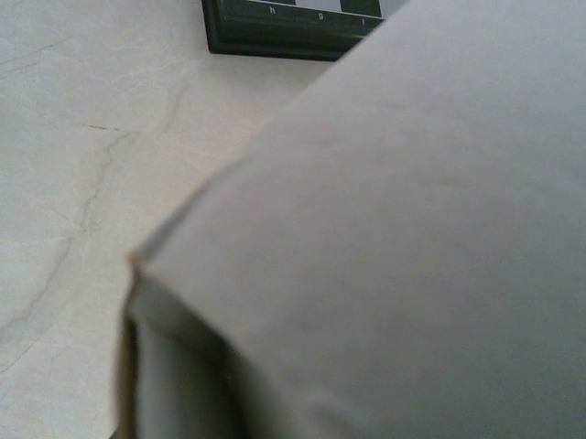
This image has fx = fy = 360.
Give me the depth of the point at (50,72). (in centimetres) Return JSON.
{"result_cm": 22.7}

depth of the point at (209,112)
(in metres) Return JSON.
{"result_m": 0.267}

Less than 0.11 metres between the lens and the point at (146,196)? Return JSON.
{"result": false}

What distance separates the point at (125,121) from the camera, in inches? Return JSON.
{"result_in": 9.5}

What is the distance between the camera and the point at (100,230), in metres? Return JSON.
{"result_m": 0.230}

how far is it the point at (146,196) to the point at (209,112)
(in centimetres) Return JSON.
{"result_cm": 7.8}

